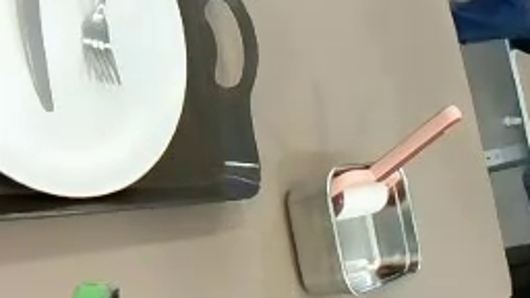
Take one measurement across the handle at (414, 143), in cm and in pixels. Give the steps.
Actual size ≈ 10.9 cm
Opposite edges: (373, 177), (459, 108)
Size in pixels = sqrt((459 - 373)^2 + (177 - 108)^2) = 110 px
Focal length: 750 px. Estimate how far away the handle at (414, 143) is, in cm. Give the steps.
Distance from the camera = focal length * actual size / size in pixels = 750 * 10.9 / 110 = 74.3 cm
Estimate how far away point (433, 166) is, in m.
1.071
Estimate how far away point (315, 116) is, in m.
0.809
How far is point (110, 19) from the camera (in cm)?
54.5
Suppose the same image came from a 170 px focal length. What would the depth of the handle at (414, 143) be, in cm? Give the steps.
Distance from the camera = focal length * actual size / size in pixels = 170 * 10.9 / 110 = 16.8 cm
